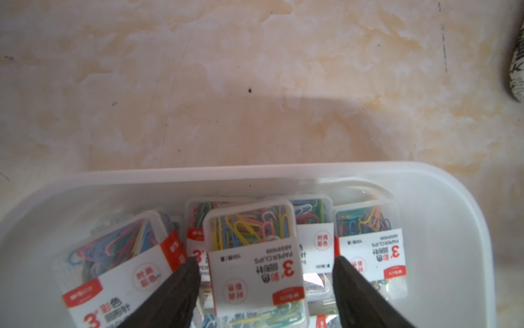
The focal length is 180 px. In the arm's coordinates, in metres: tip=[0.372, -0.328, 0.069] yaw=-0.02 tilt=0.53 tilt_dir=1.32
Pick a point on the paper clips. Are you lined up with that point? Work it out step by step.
Paper clips: pixel (252, 241)
Spot straight below the gripper: (263, 262)
Error right in the picture ≈ -0.005 m
Error up in the picture ≈ 0.010 m
Picture right, in the arm's axes = (cos(yaw), sin(yaw)) = (cos(-0.02), sin(-0.02)) = (1.000, -0.020)
Picture up, in the arm's axes = (-sin(yaw), cos(yaw)) = (0.020, 1.000)
Move = error right * picture right + error up * picture up = -0.005 * (1.000, -0.020) + 0.010 * (0.020, 1.000) = (-0.005, 0.010) m
Target = tip + move = (0.372, -0.328) + (-0.005, 0.010) = (0.367, -0.318) m
Distance to move = sqrt((-0.005)^2 + 0.010^2) = 0.011 m
Lined up (within 0.02 m)? 0.011 < 0.02, so yes
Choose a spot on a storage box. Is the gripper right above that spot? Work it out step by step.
Storage box: pixel (425, 182)
Spot straight below the gripper: (263, 262)
Error right in the picture ≈ 0.092 m
Error up in the picture ≈ 0.040 m
Picture right, in the arm's axes = (cos(yaw), sin(yaw)) = (cos(-0.02), sin(-0.02)) = (1.000, -0.020)
Picture up, in the arm's axes = (-sin(yaw), cos(yaw)) = (0.020, 1.000)
Move = error right * picture right + error up * picture up = 0.092 * (1.000, -0.020) + 0.040 * (0.020, 1.000) = (0.093, 0.038) m
Target = tip + move = (0.372, -0.328) + (0.093, 0.038) = (0.465, -0.290) m
Distance to move = sqrt(0.093^2 + 0.038^2) = 0.100 m
Lined up (within 0.02 m)? 0.100 >= 0.02, so no
